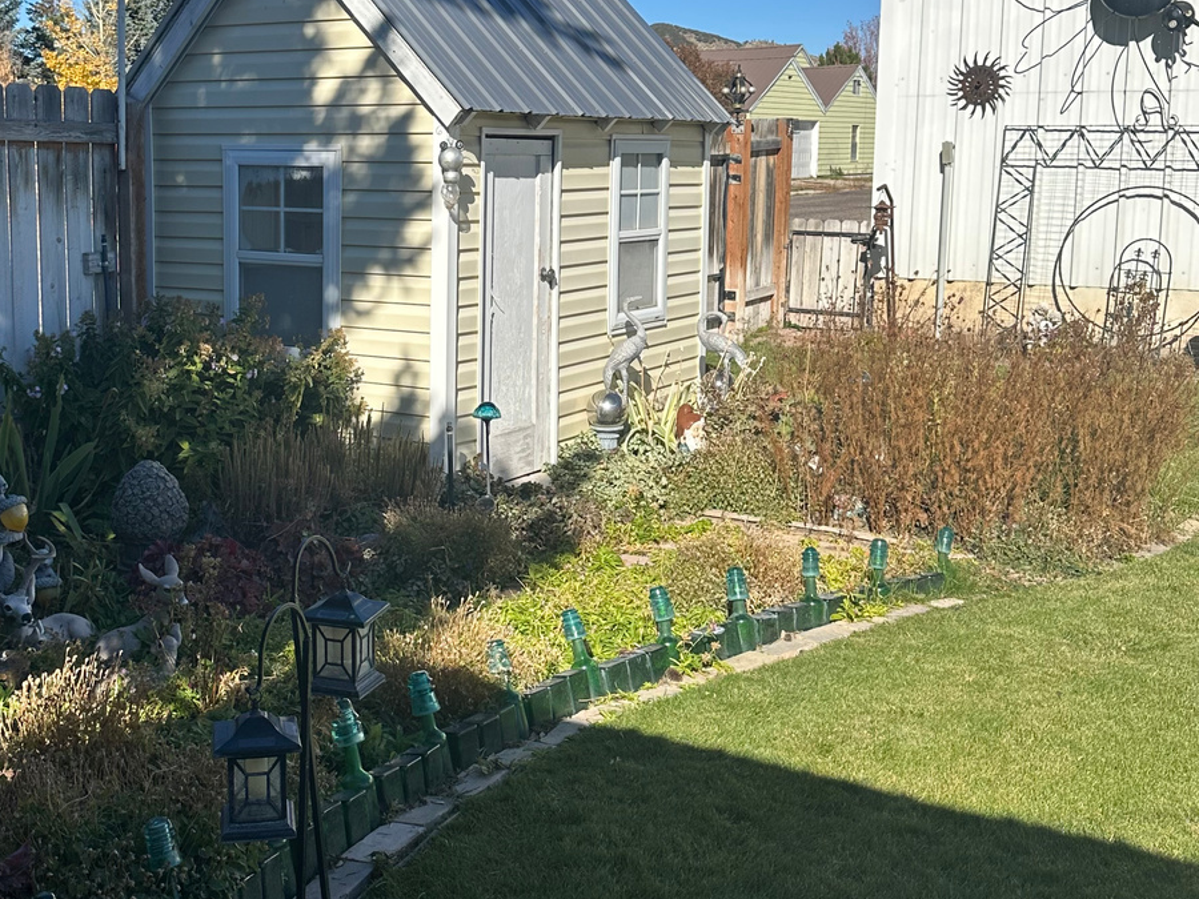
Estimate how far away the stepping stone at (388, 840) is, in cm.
463.3
